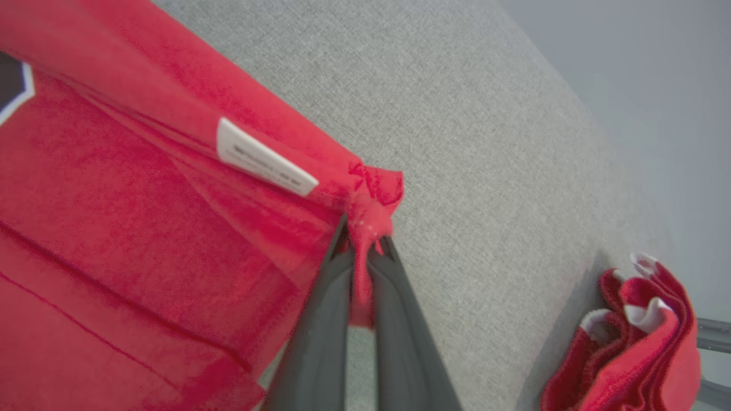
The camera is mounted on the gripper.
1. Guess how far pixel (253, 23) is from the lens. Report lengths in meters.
0.135
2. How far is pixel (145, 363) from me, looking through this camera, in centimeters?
9.4
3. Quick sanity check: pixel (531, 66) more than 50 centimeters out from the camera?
no
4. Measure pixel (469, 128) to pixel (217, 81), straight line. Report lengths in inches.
5.7
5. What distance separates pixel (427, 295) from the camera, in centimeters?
15.0
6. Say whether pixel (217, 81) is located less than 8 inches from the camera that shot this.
yes
